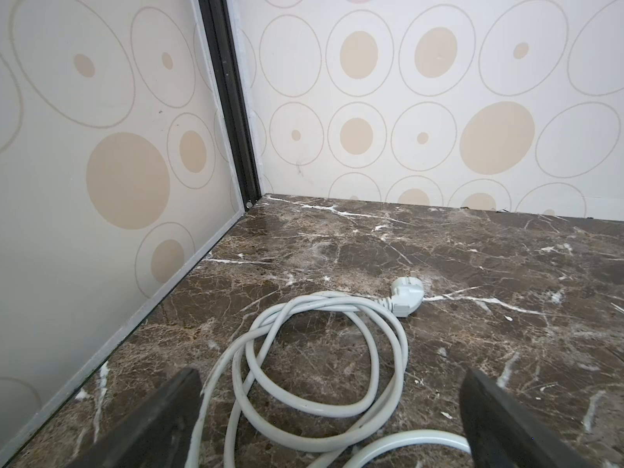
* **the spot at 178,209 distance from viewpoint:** 15.8in
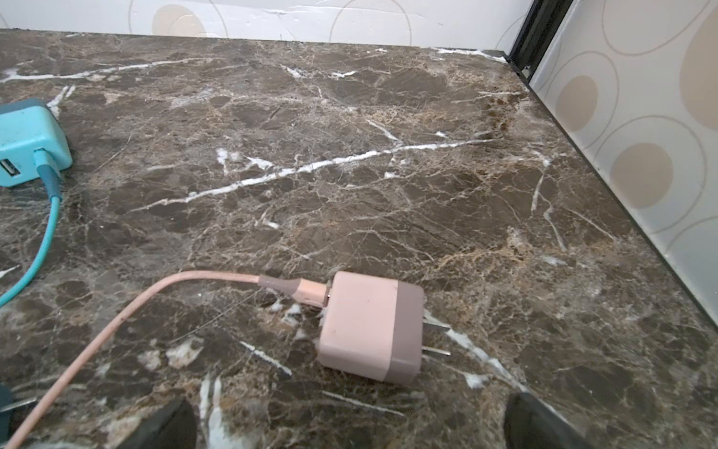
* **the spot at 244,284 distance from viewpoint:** 7.1in
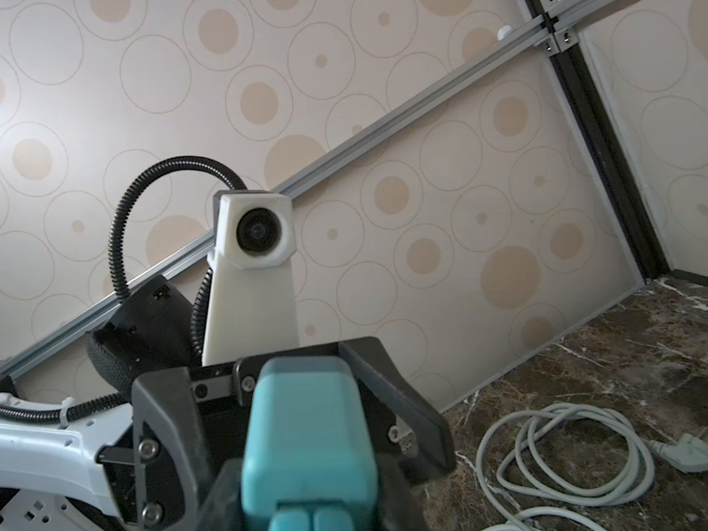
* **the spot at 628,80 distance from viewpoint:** 24.2in
